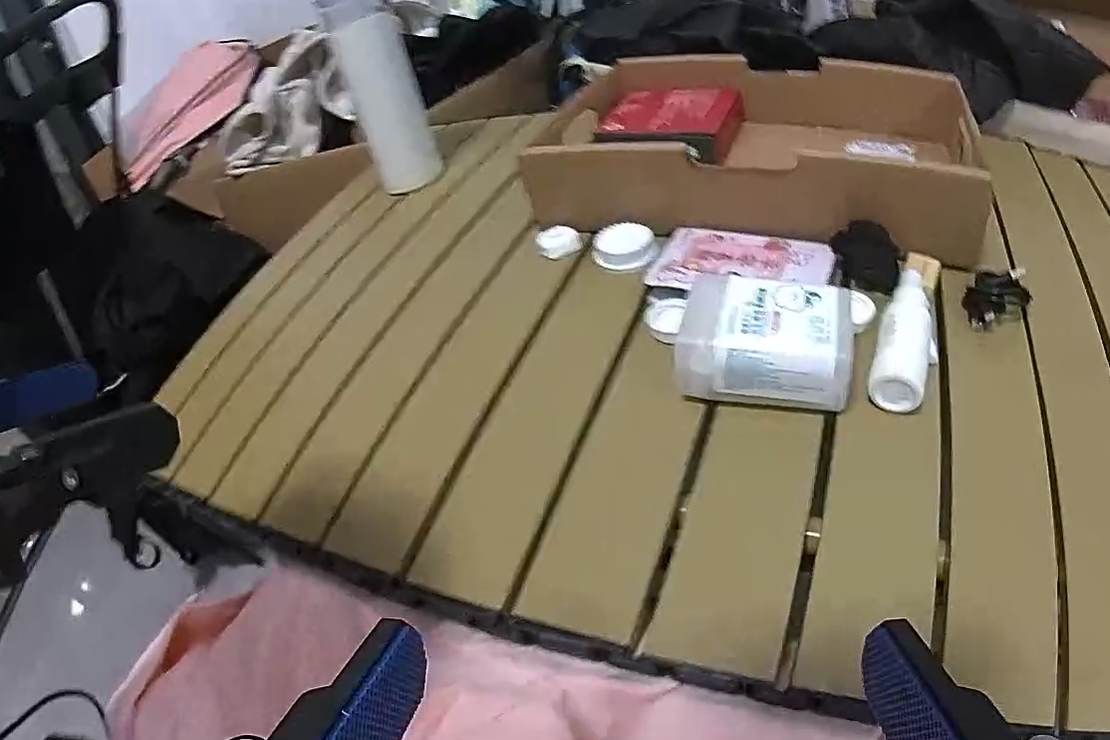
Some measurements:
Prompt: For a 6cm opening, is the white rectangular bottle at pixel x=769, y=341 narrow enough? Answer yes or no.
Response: no

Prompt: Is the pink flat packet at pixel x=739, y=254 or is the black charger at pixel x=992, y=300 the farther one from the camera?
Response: the pink flat packet

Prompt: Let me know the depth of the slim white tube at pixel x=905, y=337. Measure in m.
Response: 0.279m

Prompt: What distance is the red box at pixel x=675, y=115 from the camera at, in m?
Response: 0.450m

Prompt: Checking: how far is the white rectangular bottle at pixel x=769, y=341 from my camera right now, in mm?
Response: 269mm

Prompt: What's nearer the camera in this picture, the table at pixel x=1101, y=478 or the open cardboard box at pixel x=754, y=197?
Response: the table

